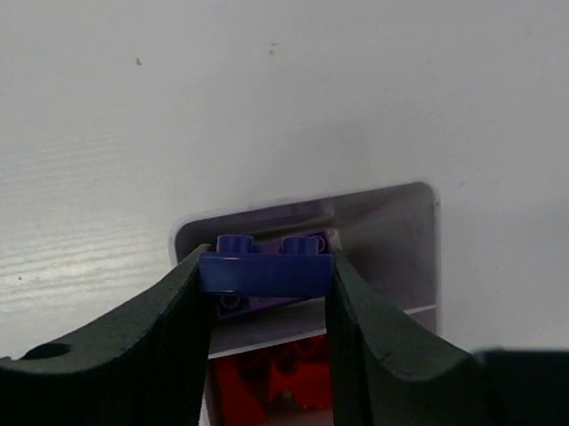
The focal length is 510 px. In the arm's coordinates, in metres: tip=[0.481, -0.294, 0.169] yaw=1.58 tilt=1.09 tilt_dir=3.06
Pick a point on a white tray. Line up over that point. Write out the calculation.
White tray: at (389, 228)
Where the gripper would land: (269, 255)
Gap right in the image: about 0.061 m
Gap up in the image: about 0.018 m
Image right, in the arm's axes = (cos(yaw), sin(yaw)) = (cos(1.58), sin(1.58)) = (-0.009, 1.000)
Image up, in the arm's axes = (-sin(yaw), cos(yaw)) = (-1.000, -0.009)
Move = gap right * image right + gap up * image up = 0.061 * (-0.009, 1.000) + 0.018 * (-1.000, -0.009) = (-0.019, 0.061) m
Target = tip + move = (0.481, -0.294) + (-0.019, 0.061) = (0.462, -0.233) m
Length of the move = sqrt((-0.019)^2 + 0.061^2) = 0.064 m
Already lined up (within 0.02 m)? 0.064 >= 0.02, so no
